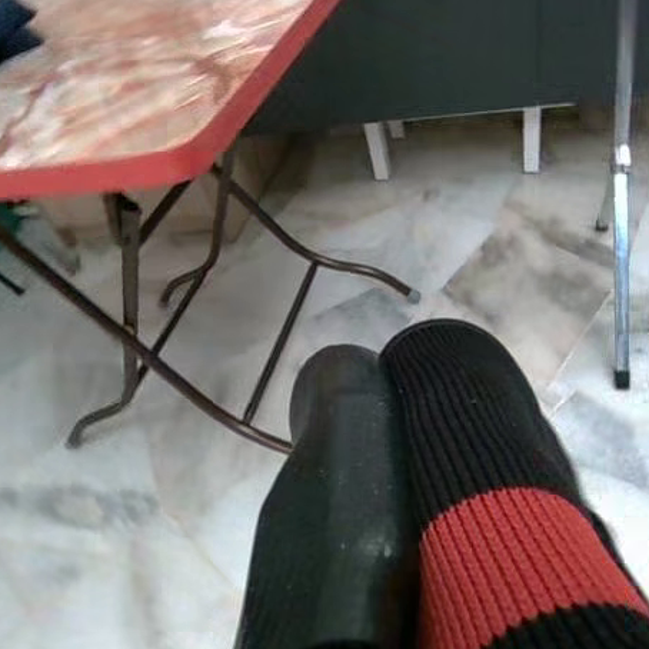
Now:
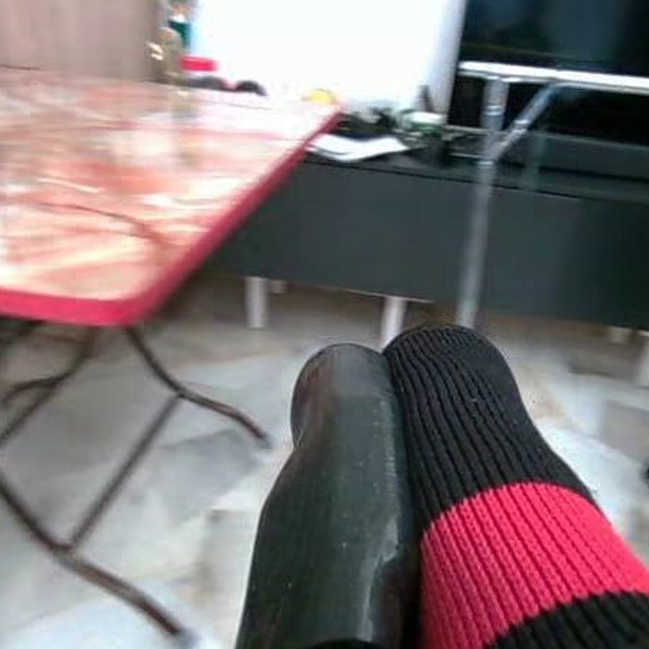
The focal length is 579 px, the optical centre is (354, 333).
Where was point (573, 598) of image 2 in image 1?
on the gripper
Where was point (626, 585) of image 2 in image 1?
on the gripper
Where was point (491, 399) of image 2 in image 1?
on the gripper
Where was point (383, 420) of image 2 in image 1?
on the gripper
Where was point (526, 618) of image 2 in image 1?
on the gripper
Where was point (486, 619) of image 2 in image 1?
on the gripper
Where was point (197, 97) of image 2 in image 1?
out of view
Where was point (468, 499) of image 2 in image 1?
on the gripper
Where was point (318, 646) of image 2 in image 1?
on the gripper
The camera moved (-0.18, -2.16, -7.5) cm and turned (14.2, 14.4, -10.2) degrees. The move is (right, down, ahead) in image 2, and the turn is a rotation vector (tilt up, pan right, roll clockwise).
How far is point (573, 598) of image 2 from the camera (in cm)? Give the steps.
In image 1: it moves with the camera, so can't triangulate
Estimated depth ≈ 5.9 cm
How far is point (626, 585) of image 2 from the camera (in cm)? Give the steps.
In image 1: it moves with the camera, so can't triangulate
Estimated depth ≈ 6.0 cm
